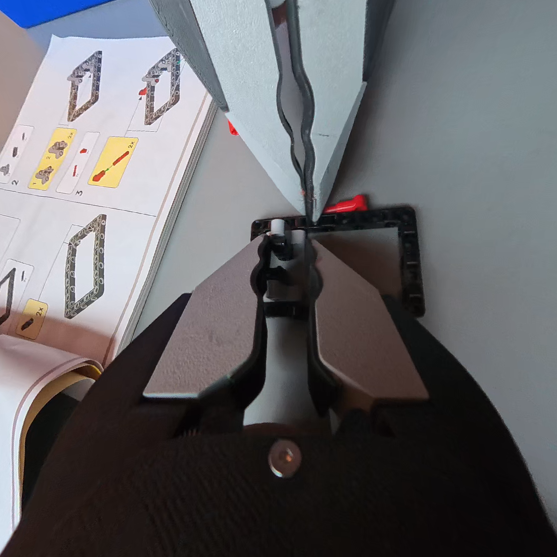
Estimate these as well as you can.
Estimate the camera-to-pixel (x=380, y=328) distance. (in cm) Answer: approximately 8.1 centimetres
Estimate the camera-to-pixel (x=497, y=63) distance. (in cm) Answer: approximately 14.5 centimetres
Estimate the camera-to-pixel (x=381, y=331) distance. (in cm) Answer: approximately 8.1 centimetres
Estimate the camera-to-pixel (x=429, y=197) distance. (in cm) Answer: approximately 14.1 centimetres
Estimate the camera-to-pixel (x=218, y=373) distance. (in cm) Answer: approximately 7.0 centimetres
